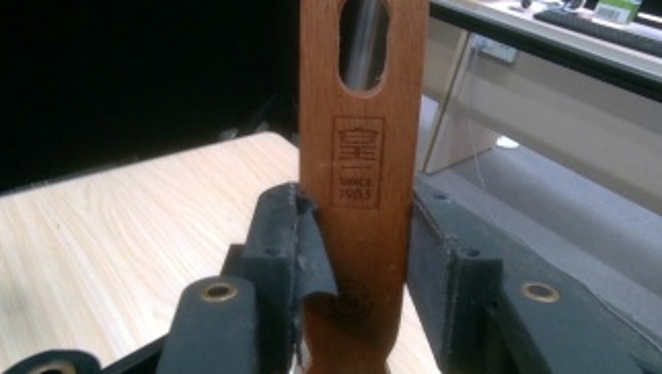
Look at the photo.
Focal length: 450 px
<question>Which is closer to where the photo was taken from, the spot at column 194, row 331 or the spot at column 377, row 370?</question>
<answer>The spot at column 194, row 331.</answer>
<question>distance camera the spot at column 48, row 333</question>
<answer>428 millimeters.</answer>
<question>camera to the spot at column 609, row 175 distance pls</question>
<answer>1531 millimeters.</answer>
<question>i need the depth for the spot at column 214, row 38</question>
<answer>932 millimeters.</answer>
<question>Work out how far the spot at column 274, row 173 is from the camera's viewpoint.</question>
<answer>716 millimeters.</answer>
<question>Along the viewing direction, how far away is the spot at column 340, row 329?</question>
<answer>100 millimeters.</answer>
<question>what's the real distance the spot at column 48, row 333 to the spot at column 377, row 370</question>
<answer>453 millimeters.</answer>
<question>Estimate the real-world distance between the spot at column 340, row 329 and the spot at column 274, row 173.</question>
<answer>626 millimeters.</answer>
